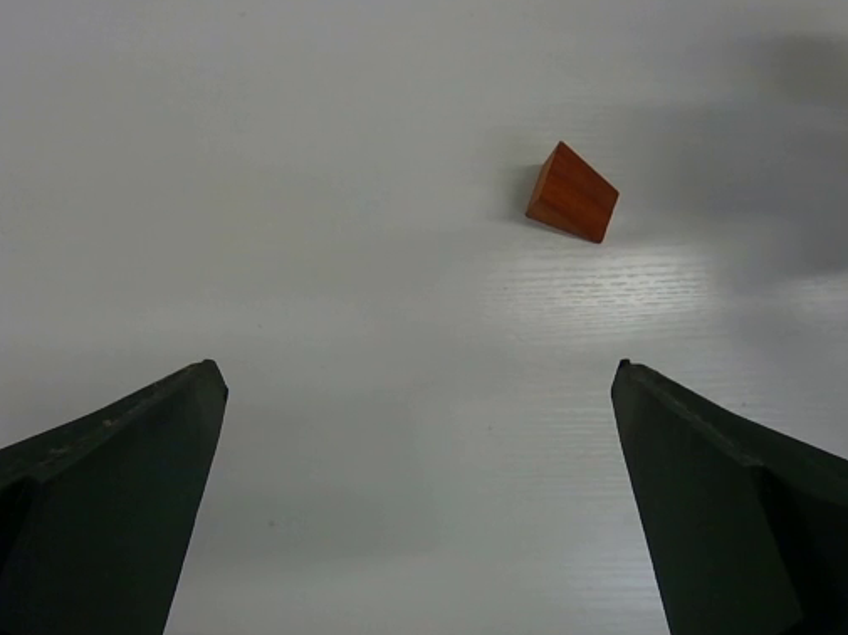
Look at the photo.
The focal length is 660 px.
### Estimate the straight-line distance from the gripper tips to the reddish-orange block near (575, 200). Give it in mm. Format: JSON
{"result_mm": 188}

